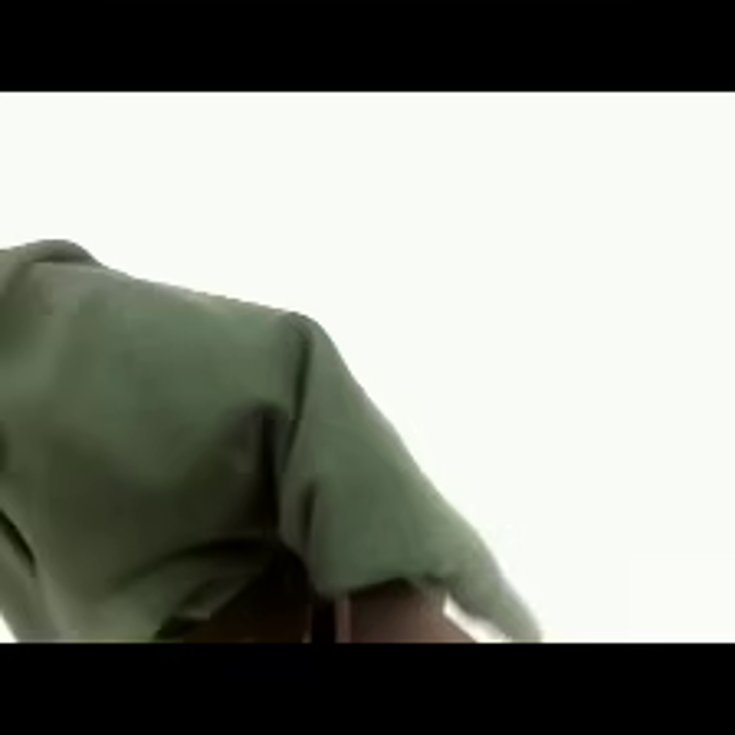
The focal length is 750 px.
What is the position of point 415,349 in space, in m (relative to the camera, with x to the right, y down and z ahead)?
(0.077, -0.048, 0.603)

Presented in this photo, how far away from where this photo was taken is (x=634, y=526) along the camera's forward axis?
0.546 meters

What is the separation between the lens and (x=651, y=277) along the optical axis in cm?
58.2

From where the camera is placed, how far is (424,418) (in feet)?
1.936

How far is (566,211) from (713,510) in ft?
0.834

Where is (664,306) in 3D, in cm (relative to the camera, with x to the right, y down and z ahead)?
(26.4, -7.8, 57.7)

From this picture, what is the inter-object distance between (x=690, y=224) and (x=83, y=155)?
1.716 ft

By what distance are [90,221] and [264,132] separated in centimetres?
17.5

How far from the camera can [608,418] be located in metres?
0.566

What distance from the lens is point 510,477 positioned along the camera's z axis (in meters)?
0.569

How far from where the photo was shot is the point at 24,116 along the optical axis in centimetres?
71.0

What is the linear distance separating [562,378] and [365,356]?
0.505ft

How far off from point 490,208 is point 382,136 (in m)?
0.115

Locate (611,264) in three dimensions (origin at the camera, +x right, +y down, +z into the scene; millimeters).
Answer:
(229, -114, 590)

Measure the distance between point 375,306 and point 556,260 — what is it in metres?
0.147

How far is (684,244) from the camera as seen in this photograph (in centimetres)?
58.4

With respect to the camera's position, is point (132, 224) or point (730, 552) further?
point (132, 224)

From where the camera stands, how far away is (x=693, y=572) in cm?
53.2

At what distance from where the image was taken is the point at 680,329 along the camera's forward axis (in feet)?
1.876
